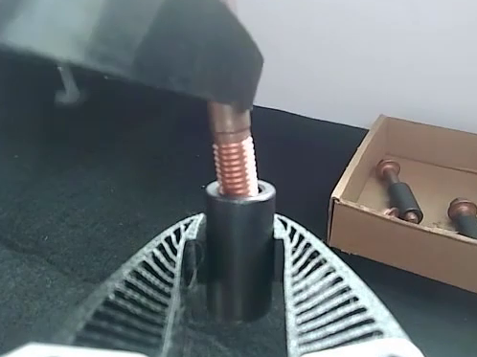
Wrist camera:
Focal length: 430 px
- What depth would a depth sensor at the camera report for the dark metal sleeve seen at (238, 222) (centimeters)? Reply in plain English.
- The estimated depth of the dark metal sleeve seen at (238, 222) from the camera is 11.5 centimeters.
- How wide is the dark metal sleeve seen at (238, 222), so I know how far to open the claw (centimeters)? Reply in plain English.
- For the dark metal sleeve seen at (238, 222), the width is 1.9 centimeters.
